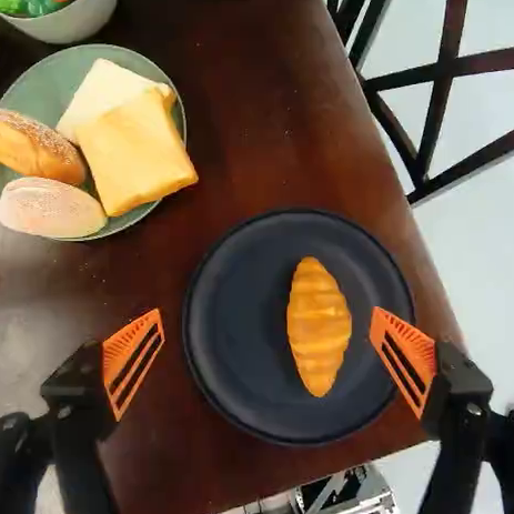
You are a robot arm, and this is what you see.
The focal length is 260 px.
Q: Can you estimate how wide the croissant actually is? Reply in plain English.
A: My estimate is 6.7 centimetres.
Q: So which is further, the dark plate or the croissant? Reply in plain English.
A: The dark plate, by depth.
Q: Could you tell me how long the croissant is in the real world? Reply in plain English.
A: It measures roughly 14.2 centimetres.
